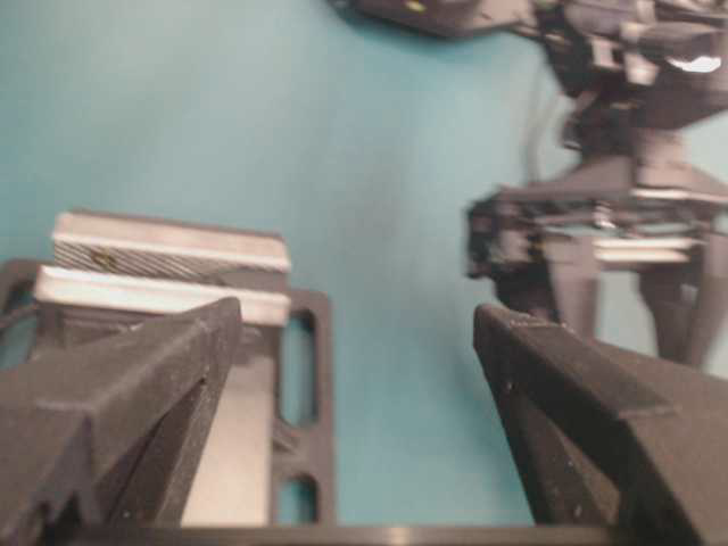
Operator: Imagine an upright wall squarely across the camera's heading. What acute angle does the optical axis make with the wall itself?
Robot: about 43 deg
